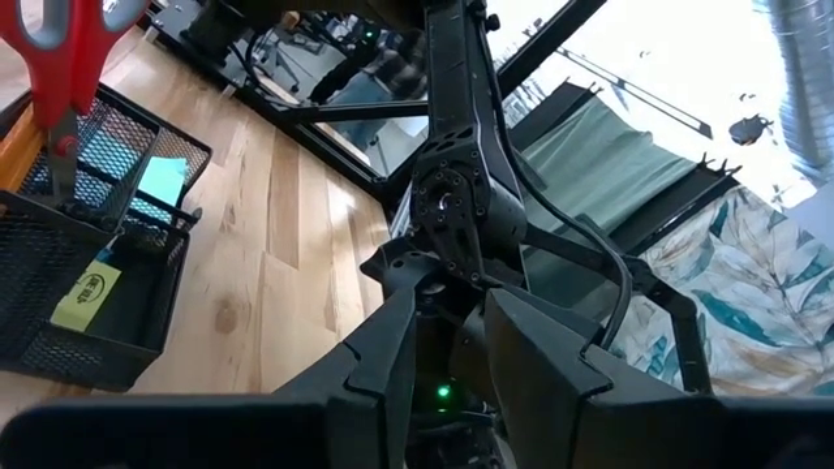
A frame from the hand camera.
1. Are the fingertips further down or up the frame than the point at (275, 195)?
Down.
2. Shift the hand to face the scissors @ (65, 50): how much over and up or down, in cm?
Left 16.4 cm; up 7.0 cm.
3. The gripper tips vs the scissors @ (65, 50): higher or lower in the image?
Lower.
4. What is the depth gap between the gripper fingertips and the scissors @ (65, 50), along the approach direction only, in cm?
10.1 cm.
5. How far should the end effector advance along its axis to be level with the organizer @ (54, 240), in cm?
5.7 cm.
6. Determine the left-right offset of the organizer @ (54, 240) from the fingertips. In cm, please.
Left 15.4 cm.
